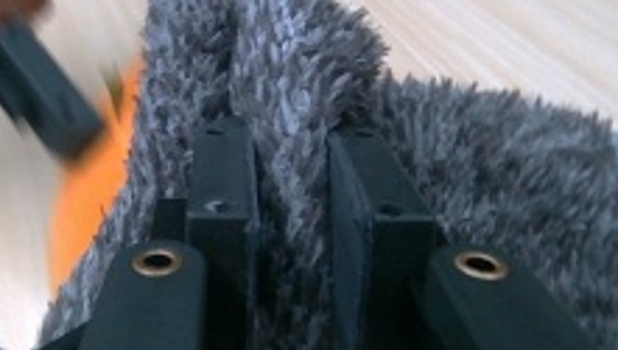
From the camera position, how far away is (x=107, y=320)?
5.6cm

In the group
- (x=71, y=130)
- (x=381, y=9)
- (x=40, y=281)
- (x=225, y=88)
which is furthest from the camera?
(x=381, y=9)

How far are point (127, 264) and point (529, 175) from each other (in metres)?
0.07

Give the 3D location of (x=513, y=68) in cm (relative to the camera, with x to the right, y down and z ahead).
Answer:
(9.9, -5.3, 31.0)

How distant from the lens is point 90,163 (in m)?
0.15

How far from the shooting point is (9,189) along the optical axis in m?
0.28

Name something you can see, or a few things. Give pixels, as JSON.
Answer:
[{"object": "grey furry cloth", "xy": [412, 149]}]

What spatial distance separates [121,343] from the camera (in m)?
0.05

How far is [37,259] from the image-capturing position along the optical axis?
25.2 centimetres

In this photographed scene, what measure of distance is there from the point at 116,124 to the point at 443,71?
198 mm

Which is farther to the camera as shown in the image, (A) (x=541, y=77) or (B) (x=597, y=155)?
(A) (x=541, y=77)

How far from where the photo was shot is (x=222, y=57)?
9.6cm

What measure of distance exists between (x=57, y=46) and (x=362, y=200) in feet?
1.11

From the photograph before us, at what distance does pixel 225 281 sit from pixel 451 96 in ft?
0.17

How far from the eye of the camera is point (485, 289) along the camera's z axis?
2.62 inches

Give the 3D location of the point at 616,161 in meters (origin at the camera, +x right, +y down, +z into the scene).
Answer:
(0.050, -0.003, 0.107)

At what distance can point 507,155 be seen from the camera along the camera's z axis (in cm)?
10.4

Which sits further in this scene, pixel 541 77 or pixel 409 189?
pixel 541 77
